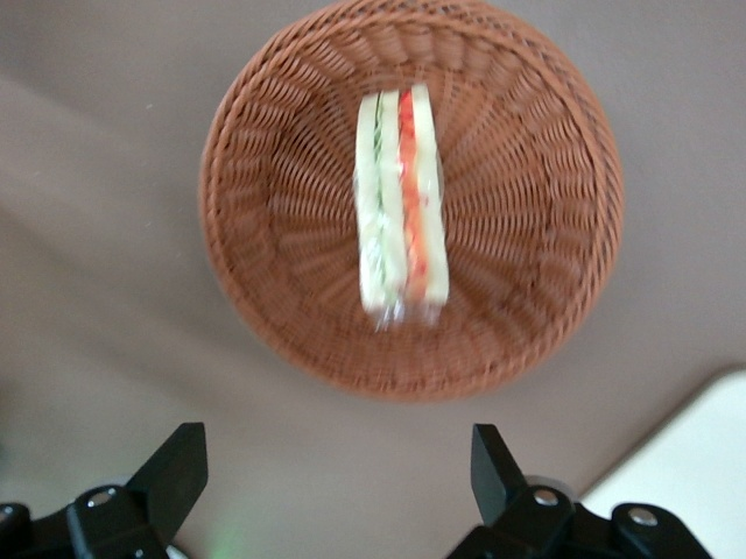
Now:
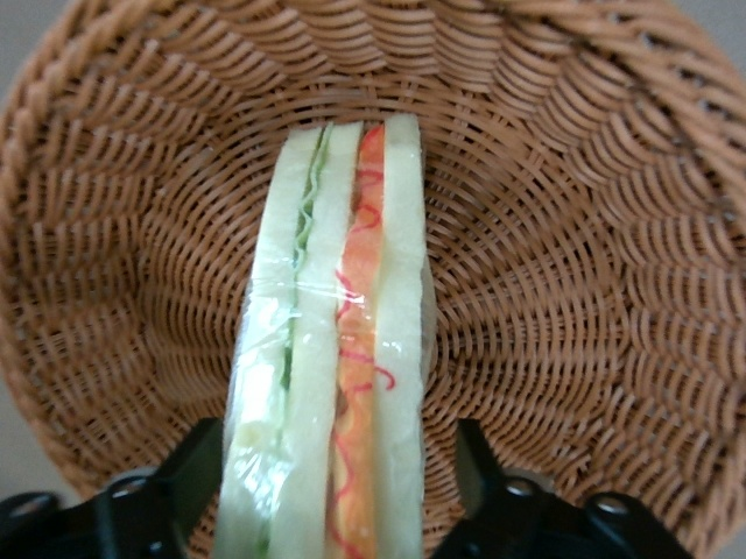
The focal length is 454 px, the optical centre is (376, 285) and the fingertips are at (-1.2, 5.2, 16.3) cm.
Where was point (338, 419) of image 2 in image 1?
[405, 218]
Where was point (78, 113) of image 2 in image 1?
[258, 99]
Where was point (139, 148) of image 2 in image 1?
[278, 115]
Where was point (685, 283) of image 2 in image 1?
[567, 158]
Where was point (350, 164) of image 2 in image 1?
[395, 111]
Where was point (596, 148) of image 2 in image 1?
[516, 92]
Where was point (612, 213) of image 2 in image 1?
[531, 127]
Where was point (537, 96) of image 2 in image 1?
[485, 69]
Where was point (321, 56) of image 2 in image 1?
[374, 58]
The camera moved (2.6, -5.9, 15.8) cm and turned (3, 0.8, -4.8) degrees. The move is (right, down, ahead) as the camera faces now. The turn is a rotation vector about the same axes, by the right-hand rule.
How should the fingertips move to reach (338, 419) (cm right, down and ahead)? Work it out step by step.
In image 1: (405, 218)
Lens distortion: small
Without the rotation = (405, 218) rotated by (-3, -0.8, 4.8) degrees = (403, 245)
Shift in y = 245 - 419 = -174 px
Pixels from centre = 245 - 285 = -40 px
Depth = (focal length × move down - pixels from centre × move ahead) / shift = (454 × (-5.9) - (-40) × 15.8) / (-174) = (-2678.6 - (-632)) / (-174) = -2046.6 / (-174) = 11.8 cm
Right of the camera = (x - centre x) × depth / focal length = (338 - 376) × 11.8 / 454 = -1.0 cm
Down from the camera = (y - centre y) × depth / focal length = (419 - 285) × 11.8 / 454 = 3.5 cm
From the fingertips = (right, down, depth) - fingertips = (-1.0, 3.5, 11.8) - (-1.2, 5.2, 16.3) = (0.2, -1.7, -4.5) cm
Would closing now pinch that exact spot? no
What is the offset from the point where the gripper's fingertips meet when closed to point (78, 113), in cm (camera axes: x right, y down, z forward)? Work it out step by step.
In image 1: (258, 99)
Lens distortion: small
Without the rotation = (258, 99) rotated by (-3, -0.8, 4.8) degrees = (268, 116)
Shift in x = 268 - 78 = 190 px
Pixels from centre = 268 - 376 = -108 px
Depth = (focal length × move right - pixels from centre × move ahead) / shift = (454 × 2.6 - (-108) × 15.8) / 190 = (1180.4 - (-1706.4)) / 190 = 2886.8 / 190 = 15.2 cm
Right of the camera = (x - centre x) × depth / focal length = (78 - 376) × 15.2 / 454 = -10.0 cm
Down from the camera = (y - centre y) × depth / focal length = (113 - 285) × 15.2 / 454 = -5.8 cm
From the fingertips = (right, down, depth) - fingertips = (-10.0, -5.8, 15.2) - (-1.2, 5.2, 16.3) = (-8.8, -11.0, -1.1) cm
Would closing now pinch that exact spot? no
